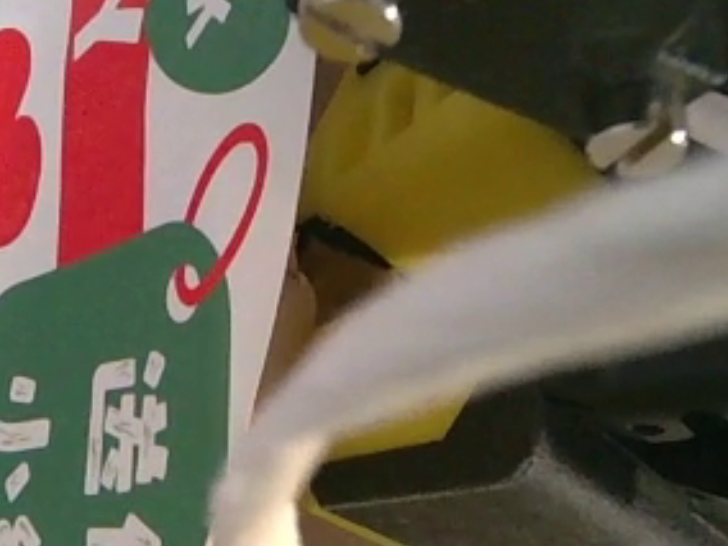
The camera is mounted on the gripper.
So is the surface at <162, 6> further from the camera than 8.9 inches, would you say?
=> no
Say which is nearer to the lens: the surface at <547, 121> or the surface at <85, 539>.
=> the surface at <547, 121>
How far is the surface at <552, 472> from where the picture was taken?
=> 4 inches
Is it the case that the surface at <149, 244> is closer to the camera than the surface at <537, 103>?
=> no
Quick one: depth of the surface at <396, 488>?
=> 4 inches
